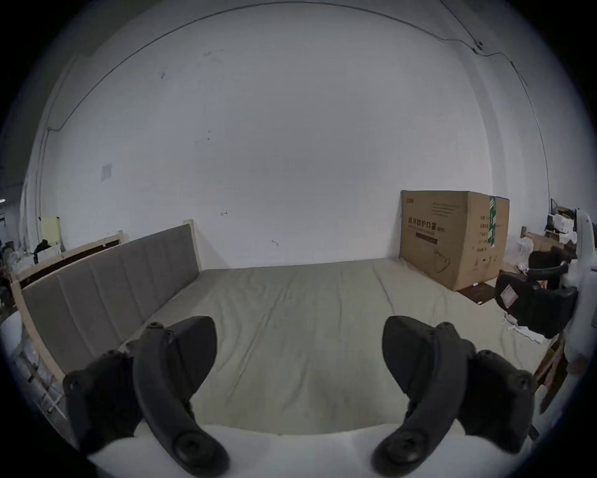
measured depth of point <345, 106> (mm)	965
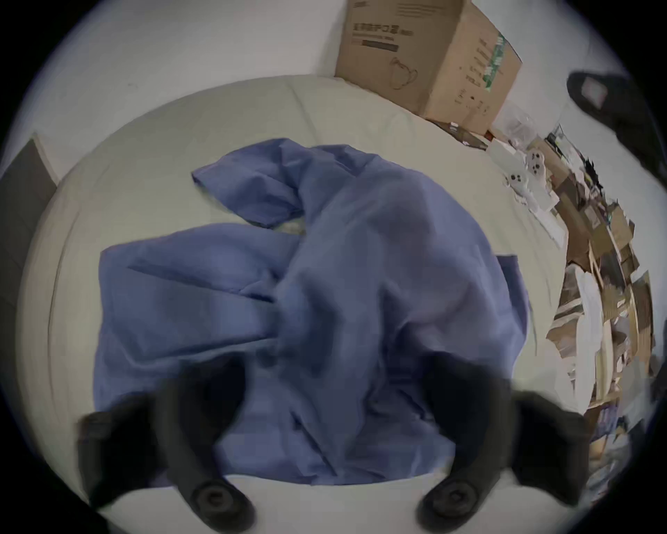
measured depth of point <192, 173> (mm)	190
